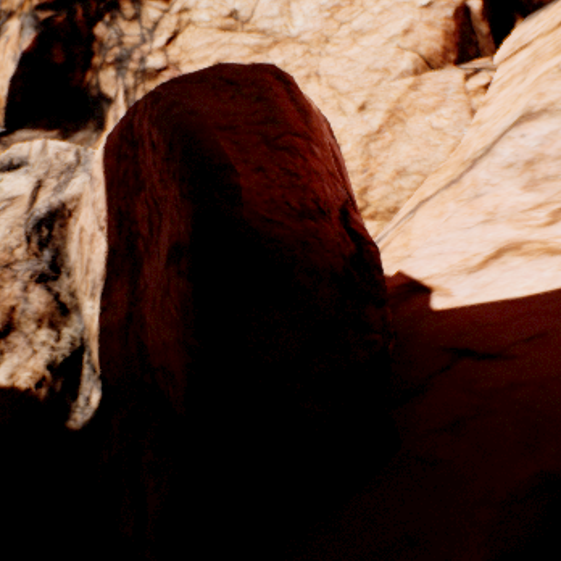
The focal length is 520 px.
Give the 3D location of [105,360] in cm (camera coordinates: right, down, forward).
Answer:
(-179, 81, 528)

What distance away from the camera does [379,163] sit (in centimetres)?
1165

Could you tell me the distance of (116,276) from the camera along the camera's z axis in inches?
206

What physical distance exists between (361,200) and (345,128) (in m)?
2.24

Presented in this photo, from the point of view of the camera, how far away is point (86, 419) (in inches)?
219

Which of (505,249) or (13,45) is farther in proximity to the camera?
(13,45)

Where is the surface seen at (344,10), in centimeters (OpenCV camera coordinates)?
(195, -832, 1582)

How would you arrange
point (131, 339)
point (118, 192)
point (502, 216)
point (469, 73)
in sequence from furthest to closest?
point (469, 73), point (502, 216), point (118, 192), point (131, 339)

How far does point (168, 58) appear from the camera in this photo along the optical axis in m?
15.7

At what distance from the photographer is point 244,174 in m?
3.42

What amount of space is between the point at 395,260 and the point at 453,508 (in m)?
5.51

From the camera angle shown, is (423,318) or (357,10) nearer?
(423,318)

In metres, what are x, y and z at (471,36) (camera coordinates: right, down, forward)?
(5.45, -6.99, 14.74)

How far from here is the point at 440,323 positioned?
18.2ft

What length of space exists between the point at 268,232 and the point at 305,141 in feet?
3.31

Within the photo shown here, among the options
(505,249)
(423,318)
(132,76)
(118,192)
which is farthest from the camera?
(132,76)

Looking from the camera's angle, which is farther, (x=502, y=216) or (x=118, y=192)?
(x=502, y=216)

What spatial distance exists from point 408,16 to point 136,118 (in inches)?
485

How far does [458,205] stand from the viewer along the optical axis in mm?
8699

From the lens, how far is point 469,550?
10.2 feet

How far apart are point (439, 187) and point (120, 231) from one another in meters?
7.00

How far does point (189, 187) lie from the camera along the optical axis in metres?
3.40

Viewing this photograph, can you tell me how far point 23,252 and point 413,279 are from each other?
4966 mm
